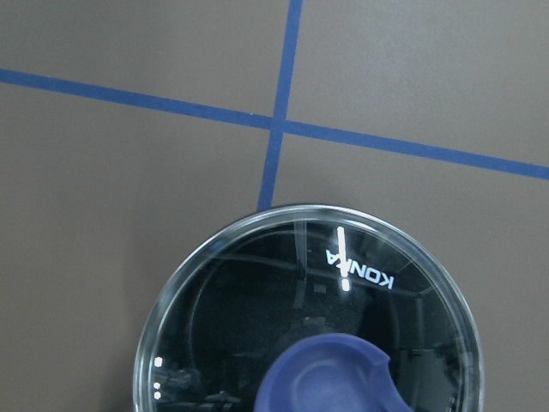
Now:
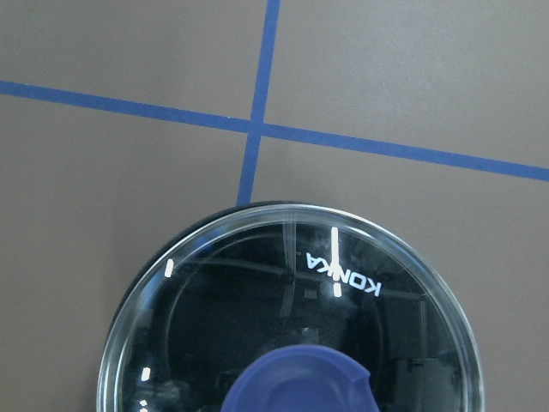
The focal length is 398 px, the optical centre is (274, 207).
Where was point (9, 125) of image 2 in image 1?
[31, 118]
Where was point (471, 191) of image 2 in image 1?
[487, 191]
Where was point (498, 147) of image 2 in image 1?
[514, 147]
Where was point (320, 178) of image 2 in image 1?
[341, 176]
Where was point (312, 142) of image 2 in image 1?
[334, 139]
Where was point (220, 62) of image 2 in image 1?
[242, 57]
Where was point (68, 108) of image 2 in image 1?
[90, 102]
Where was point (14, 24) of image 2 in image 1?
[33, 14]
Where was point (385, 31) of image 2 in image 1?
[407, 29]
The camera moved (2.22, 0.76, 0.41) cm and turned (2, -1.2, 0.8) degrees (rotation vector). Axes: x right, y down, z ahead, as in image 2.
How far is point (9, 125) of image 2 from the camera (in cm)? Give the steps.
Same point in image 1: (31, 118)
Lens distortion: small
Corrected for the turn = (31, 118) rotated by (-2, 1.2, -0.8) degrees = (43, 137)
Disparity in x = 43 - 9 = 34 px
Pixels from centre = 43 - 274 = -231 px
Depth = (focal length * move right - pixels from centre * move ahead) / disparity = (398 * 2.22 - (-231) * 0.41) / 34 = (883.56 - (-94.71)) / 34 = 978.27 / 34 = 28.8 cm
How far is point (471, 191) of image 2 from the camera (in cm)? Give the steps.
Same point in image 1: (487, 191)
Lens distortion: small
Corrected for the turn = (487, 191) rotated by (-2, 1.2, -0.8) degrees = (497, 202)
Disparity in x = 497 - 471 = 26 px
Pixels from centre = 497 - 274 = 223 px
Depth = (focal length * move right - pixels from centre * move ahead) / disparity = (398 * 2.22 - 223 * 0.41) / 26 = (883.56 - 91.43) / 26 = 792.13 / 26 = 30.5 cm
